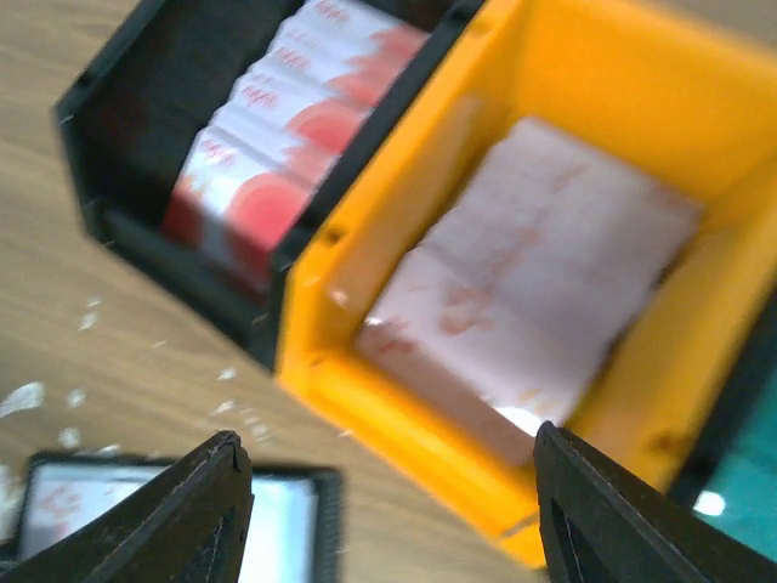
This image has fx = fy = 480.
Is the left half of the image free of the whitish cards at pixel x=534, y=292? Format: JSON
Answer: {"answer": "yes"}
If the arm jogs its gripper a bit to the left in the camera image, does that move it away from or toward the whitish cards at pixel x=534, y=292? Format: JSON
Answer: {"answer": "away from"}
